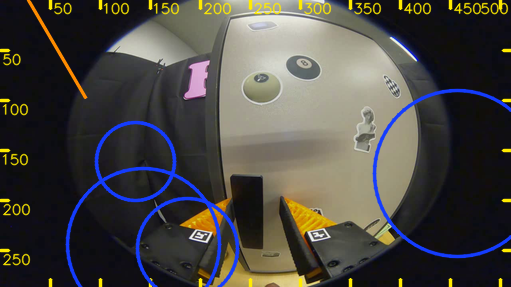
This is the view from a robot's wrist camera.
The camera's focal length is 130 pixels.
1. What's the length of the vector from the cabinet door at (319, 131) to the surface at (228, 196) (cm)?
approx. 14.0 cm
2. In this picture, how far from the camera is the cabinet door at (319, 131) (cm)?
approx. 13.1 cm
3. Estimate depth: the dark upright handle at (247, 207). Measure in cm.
approx. 12.5 cm
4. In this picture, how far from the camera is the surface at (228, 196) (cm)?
approx. 14.6 cm
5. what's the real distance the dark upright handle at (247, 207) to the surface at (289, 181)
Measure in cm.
approx. 5.8 cm
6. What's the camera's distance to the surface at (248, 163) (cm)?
approx. 14.6 cm
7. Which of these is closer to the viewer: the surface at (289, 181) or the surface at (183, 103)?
the surface at (289, 181)
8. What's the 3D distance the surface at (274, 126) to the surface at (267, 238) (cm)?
approx. 19.3 cm
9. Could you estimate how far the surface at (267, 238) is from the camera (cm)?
approx. 15.2 cm
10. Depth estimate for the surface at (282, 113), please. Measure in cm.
approx. 13.5 cm
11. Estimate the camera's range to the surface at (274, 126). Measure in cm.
approx. 13.9 cm
